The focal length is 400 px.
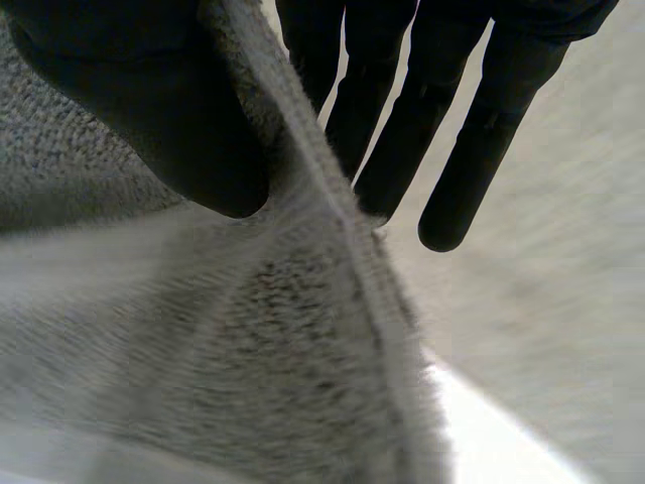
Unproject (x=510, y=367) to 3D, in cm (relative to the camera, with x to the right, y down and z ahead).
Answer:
(27.1, 18.3, 55.9)

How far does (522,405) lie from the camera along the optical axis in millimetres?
561

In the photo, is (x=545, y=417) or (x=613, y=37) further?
(x=545, y=417)

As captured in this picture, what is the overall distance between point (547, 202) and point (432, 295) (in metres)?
0.199

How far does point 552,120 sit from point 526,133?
0.033 m

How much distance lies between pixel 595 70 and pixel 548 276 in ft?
0.854

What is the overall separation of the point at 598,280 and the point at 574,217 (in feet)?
0.284

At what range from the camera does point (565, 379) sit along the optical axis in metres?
0.534

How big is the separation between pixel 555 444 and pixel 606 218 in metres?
0.320

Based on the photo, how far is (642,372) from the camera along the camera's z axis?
1.635ft

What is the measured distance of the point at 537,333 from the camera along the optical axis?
54.0cm

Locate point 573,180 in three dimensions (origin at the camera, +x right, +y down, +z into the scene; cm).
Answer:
(32.2, -7.3, 49.8)

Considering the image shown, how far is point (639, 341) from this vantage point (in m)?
0.495

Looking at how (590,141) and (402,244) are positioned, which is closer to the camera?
(590,141)

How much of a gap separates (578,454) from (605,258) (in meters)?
0.275

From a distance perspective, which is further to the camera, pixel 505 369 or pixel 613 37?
pixel 505 369

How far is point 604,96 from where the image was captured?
47.3 centimetres

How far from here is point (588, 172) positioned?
0.490 metres

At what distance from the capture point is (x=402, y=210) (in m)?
0.588

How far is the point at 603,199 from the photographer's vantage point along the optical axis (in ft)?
1.601

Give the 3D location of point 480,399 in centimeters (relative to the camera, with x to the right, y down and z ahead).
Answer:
(23.4, 23.4, 57.3)
